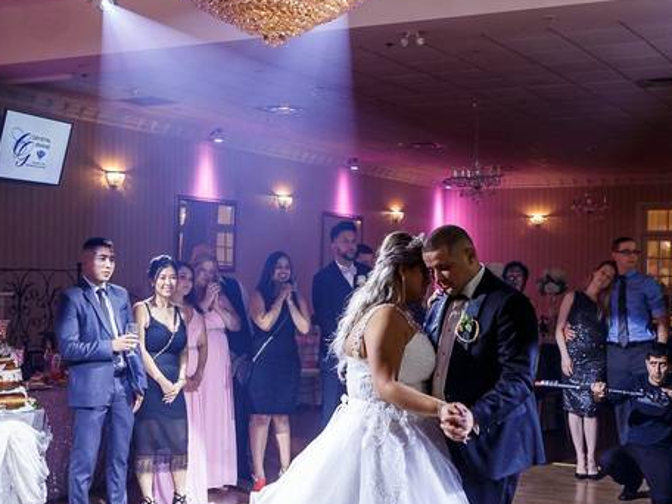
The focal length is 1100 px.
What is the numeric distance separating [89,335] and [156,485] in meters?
1.11

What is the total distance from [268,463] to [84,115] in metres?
6.15

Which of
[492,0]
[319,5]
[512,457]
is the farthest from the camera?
[492,0]

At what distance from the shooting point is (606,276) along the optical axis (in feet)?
25.3

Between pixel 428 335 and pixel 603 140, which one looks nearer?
pixel 428 335

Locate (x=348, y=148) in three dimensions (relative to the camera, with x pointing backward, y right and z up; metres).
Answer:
(-16.61, 0.20, 1.54)

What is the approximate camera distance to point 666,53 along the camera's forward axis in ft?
31.1

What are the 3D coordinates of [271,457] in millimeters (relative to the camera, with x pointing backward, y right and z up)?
(-8216, -476, -1534)

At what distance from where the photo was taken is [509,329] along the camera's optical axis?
3.86m

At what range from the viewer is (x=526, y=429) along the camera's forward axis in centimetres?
389

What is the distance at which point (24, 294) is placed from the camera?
11.9m

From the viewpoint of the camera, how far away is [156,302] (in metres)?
6.37

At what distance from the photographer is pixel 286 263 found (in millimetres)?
7171

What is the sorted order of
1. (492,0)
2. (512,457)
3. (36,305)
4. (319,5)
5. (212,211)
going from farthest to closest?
(212,211), (36,305), (492,0), (319,5), (512,457)

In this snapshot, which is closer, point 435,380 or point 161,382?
point 435,380

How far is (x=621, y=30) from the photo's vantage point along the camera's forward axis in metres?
8.61

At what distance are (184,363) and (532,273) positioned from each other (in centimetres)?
1489

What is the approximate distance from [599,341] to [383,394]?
14.4 feet

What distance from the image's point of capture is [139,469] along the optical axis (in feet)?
20.9

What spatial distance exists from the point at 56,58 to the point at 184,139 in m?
4.74

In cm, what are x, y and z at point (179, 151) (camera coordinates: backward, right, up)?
(-1429, -198, 127)

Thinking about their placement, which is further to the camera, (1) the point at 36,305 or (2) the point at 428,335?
(1) the point at 36,305

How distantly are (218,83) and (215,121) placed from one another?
2.81 metres
